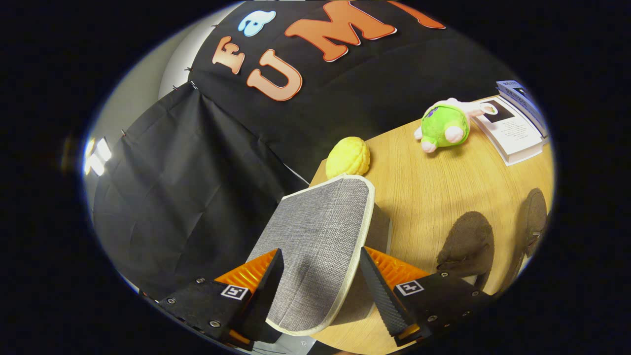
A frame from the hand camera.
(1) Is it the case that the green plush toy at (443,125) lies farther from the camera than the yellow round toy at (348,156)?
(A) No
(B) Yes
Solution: (A)
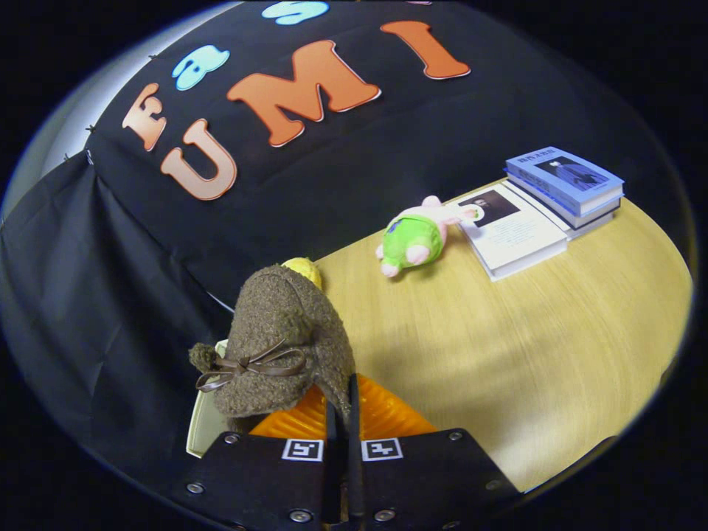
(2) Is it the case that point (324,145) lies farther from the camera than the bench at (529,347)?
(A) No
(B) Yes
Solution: (B)
